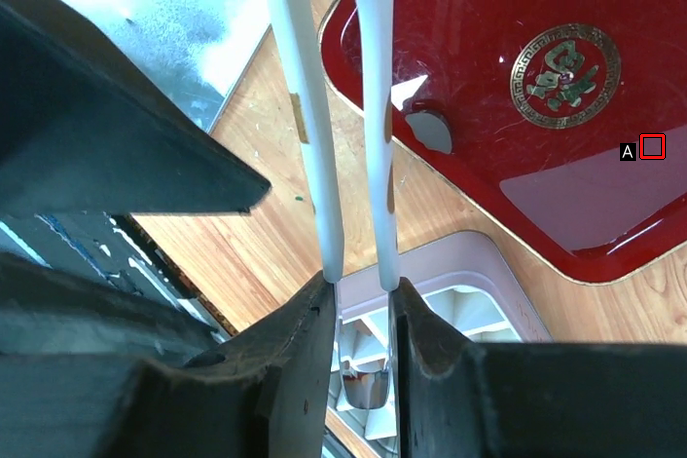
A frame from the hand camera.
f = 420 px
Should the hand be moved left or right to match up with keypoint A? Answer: right
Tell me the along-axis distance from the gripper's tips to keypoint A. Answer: 0.107 m
